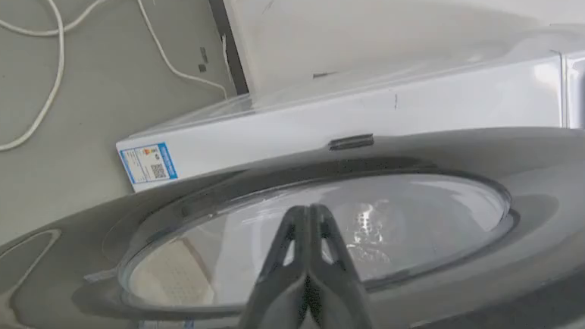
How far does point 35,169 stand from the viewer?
593 millimetres

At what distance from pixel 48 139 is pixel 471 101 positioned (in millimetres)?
681

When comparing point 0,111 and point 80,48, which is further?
point 80,48

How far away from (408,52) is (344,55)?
18.0cm

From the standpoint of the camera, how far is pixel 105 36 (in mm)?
755

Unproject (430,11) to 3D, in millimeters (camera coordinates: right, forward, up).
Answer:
(356, 966, 395)

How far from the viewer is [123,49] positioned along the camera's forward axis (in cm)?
79.0

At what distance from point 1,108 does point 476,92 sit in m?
0.718

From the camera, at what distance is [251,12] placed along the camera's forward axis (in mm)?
1158

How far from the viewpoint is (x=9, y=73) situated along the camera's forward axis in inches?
23.00

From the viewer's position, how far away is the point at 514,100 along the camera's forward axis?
1.828 feet

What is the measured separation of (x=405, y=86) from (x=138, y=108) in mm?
543

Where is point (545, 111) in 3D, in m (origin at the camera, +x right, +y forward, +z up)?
(0.385, 0.543, 0.081)

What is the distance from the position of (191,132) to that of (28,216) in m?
0.284

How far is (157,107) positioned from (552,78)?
75.2 cm

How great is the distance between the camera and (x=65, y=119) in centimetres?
65.2

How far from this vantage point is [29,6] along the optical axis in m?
0.630

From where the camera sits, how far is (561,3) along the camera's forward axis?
85.7cm

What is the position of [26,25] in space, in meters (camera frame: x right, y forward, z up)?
(-0.428, 0.620, 0.223)
